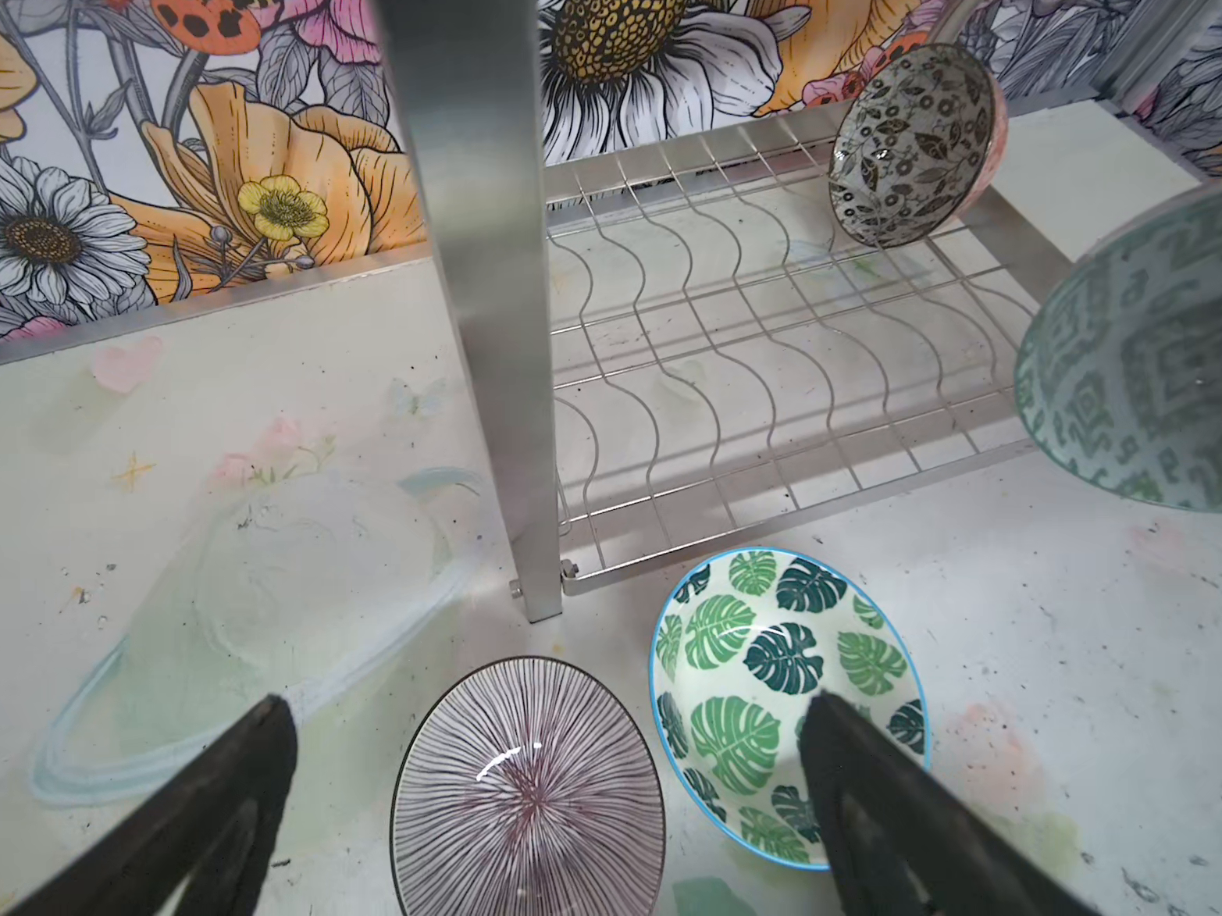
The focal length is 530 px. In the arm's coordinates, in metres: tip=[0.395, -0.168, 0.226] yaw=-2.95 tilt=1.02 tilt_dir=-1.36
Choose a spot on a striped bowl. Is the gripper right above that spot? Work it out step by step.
Striped bowl: pixel (526, 789)
Where the gripper would land: (561, 763)
Gap right in the picture ≈ -0.018 m
Gap up in the picture ≈ -0.011 m
Picture right, in the arm's axes = (cos(yaw), sin(yaw)) = (cos(-2.95), sin(-2.95)) = (-0.982, -0.190)
Picture up, in the arm's axes = (-sin(yaw), cos(yaw)) = (0.190, -0.982)
Move = gap right × picture right + gap up × picture up = -0.018 × (-0.982, -0.190) + (-0.011) × (0.190, -0.982) = (0.016, 0.014) m
Goal = tip + move = (0.395, -0.168) + (0.016, 0.014) = (0.411, -0.154) m
Length of the move = √(0.016² + 0.014²) = 0.021 m
Lined up (within 0.02 m)? 0.021 ≥ 0.02, so no
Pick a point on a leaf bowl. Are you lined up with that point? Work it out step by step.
Leaf bowl: pixel (786, 710)
Where the gripper would land: (561, 763)
Gap right in the picture ≈ 0.117 m
Gap up in the picture ≈ 0.021 m
Picture right, in the arm's axes = (cos(yaw), sin(yaw)) = (cos(-2.95), sin(-2.95)) = (-0.982, -0.190)
Picture up, in the arm's axes = (-sin(yaw), cos(yaw)) = (0.190, -0.982)
Move = gap right × picture right + gap up × picture up = 0.117 × (-0.982, -0.190) + 0.021 × (0.190, -0.982) = (-0.111, -0.043) m
Goal = tip + move = (0.395, -0.168) + (-0.111, -0.043) = (0.284, -0.211) m
Length of the move = √((-0.111)² + (-0.043)²) = 0.119 m
Lined up (within 0.02 m)? 0.119 ≥ 0.02, so no
